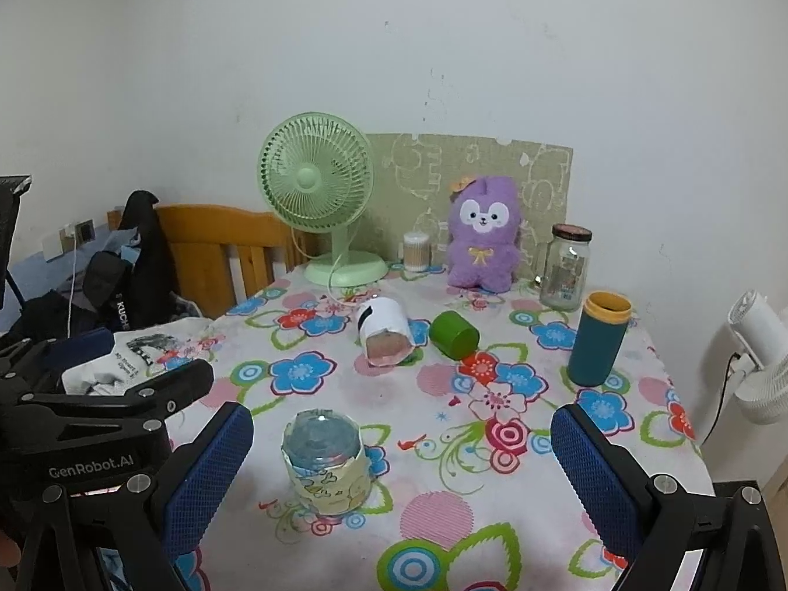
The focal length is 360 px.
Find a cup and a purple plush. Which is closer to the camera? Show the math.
Cup: pixel (606, 312), depth ≈ 35.1 cm
Purple plush: pixel (486, 209), depth ≈ 63.8 cm
Compare the depths: 35.1 < 63.8
Closer to the camera: cup
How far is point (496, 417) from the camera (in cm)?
36.1
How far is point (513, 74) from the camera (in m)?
0.57
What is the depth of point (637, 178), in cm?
57.4
